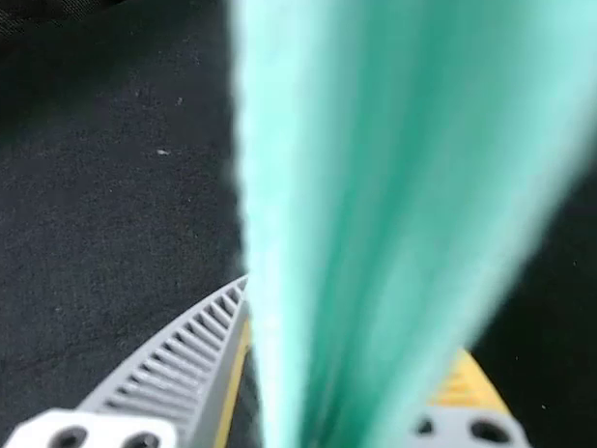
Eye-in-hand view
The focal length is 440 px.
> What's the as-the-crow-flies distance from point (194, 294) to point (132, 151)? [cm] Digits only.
13
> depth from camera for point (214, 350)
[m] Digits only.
0.09
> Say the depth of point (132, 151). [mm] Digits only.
320
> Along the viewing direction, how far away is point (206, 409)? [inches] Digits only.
3
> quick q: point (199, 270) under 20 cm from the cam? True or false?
false
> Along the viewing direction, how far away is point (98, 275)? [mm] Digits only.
270
